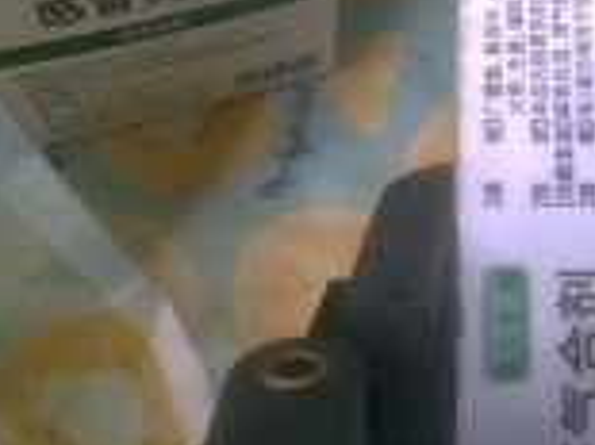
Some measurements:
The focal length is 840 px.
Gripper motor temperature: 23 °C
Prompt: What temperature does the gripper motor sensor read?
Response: The gripper motor sensor reads 23 °C.

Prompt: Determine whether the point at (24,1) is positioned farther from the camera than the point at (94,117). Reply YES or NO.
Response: NO

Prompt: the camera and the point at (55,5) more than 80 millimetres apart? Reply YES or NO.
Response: YES

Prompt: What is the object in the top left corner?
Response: It is a box with Chinese writing on it, apparently a medicine box.

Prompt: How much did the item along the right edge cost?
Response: Can't tell from the photo

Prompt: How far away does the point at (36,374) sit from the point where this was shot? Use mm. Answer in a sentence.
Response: In camera coordinates, the point at (36,374) has a depth of 204 millimetres.

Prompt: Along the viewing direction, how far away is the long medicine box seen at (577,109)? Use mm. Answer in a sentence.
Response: From the lens, the long medicine box seen at (577,109) is about 80 millimetres away.

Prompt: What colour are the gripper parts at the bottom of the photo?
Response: Dark grey or black

